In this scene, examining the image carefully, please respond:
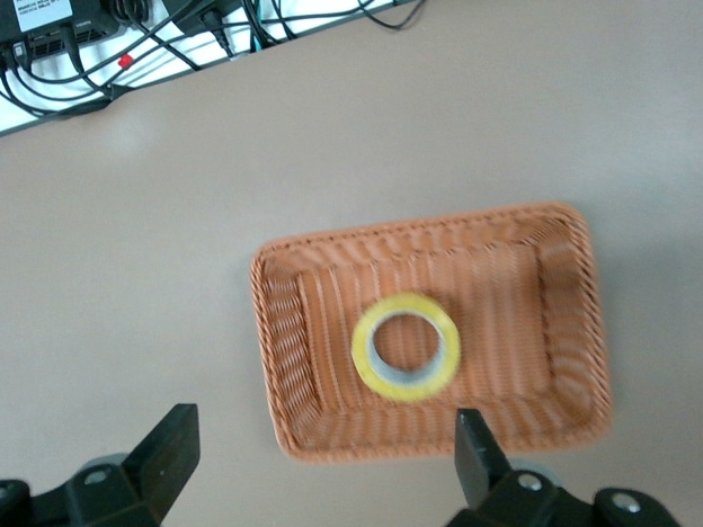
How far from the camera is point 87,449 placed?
58.0cm

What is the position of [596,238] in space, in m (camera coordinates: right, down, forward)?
(0.268, -0.028, 0.472)

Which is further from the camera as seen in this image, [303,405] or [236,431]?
[236,431]

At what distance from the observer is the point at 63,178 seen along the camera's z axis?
572mm

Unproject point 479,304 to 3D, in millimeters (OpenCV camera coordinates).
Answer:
(144, 46, 490)

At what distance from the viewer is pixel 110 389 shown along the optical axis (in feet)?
1.874

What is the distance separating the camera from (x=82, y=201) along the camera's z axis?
0.568 m

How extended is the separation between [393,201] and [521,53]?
21.3cm

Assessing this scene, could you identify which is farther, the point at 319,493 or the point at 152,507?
the point at 319,493

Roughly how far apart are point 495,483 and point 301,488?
0.490 metres

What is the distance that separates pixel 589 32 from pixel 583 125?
0.100 m

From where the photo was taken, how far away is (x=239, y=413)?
0.545m

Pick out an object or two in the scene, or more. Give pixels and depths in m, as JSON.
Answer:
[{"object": "basket", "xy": [285, 364], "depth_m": 0.491}]

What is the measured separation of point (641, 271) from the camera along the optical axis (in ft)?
1.531

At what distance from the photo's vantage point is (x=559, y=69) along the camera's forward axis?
473 millimetres

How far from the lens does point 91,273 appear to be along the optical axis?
1.869 feet

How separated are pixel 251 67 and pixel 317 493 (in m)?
0.527
